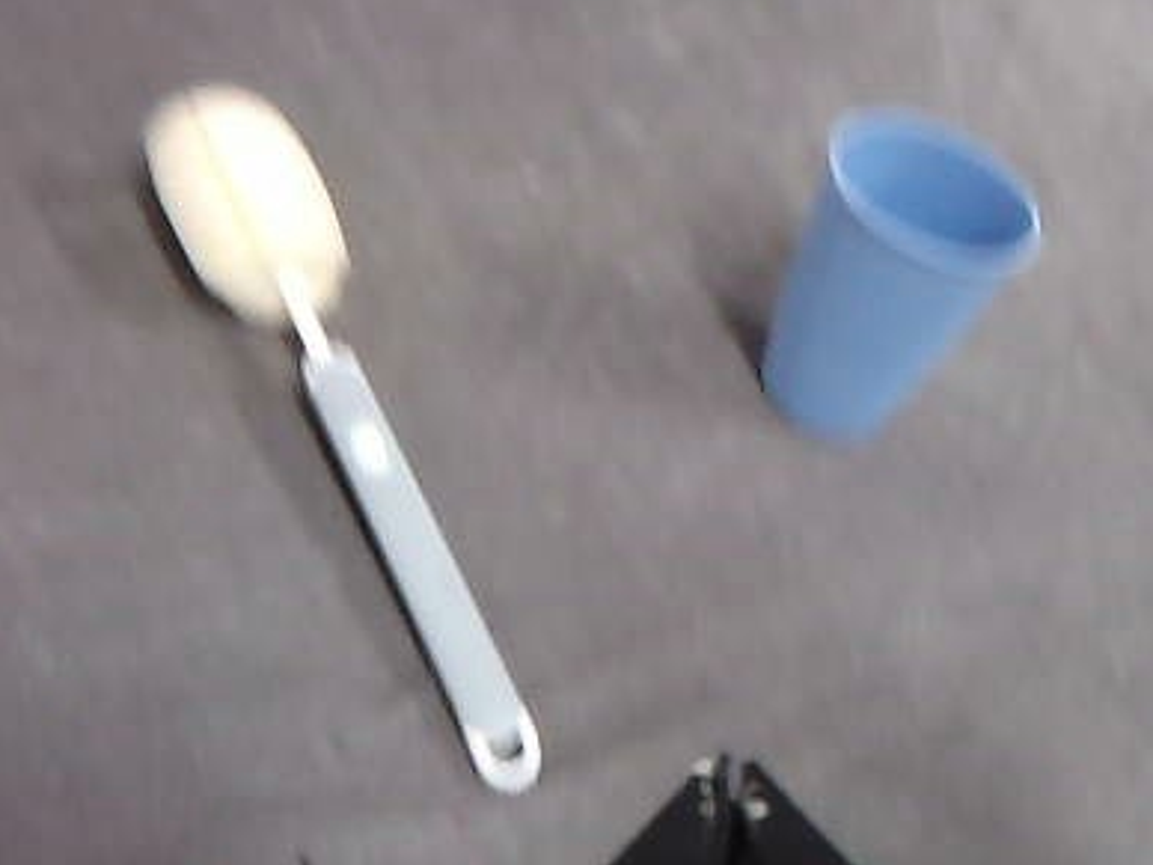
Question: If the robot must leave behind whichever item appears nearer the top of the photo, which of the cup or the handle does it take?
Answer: the handle

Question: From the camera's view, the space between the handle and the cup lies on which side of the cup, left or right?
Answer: left

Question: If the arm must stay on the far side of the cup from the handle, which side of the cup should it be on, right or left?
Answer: right

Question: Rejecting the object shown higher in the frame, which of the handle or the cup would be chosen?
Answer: the handle

